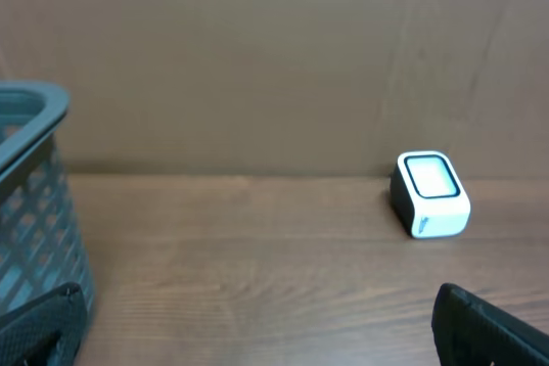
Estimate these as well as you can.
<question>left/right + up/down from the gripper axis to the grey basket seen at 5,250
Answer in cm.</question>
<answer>Move the gripper 18.4 centimeters to the left and 7.8 centimeters down.</answer>
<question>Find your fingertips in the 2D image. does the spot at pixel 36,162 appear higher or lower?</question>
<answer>In the 2D image, the spot at pixel 36,162 appears higher than the fingertips.</answer>
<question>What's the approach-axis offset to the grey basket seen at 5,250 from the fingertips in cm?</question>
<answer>Around 12.6 centimeters forward.</answer>
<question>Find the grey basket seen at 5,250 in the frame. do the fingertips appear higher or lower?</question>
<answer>In the frame, the fingertips appear lower than the grey basket seen at 5,250.</answer>
